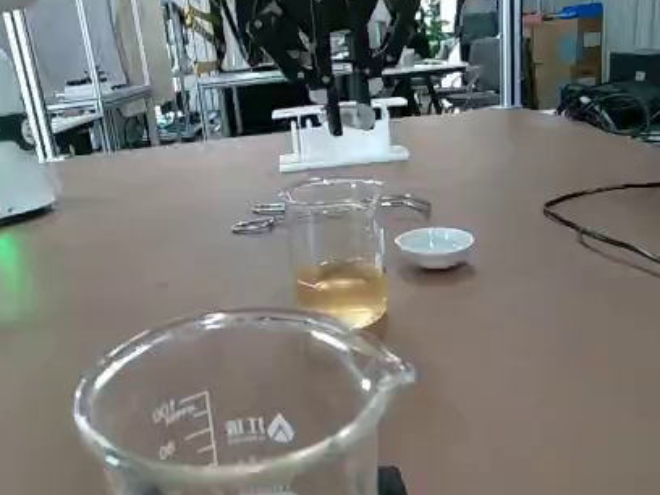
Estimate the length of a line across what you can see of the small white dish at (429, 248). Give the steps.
True size ≈ 6.0 cm
Edge pixels: (398, 248), (469, 248)
Apparent size = 469 − 398 = 71 px
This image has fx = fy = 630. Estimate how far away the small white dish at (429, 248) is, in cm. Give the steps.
Depth = focal length × true size / apparent size = 630 × 6.0 / 71 = 53.2 cm
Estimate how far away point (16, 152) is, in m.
0.905
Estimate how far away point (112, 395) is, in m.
0.142
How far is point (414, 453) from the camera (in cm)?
31.8
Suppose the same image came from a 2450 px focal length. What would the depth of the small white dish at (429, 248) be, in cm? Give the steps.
Depth = focal length × true size / apparent size = 2450 × 6.0 / 71 = 207.0 cm
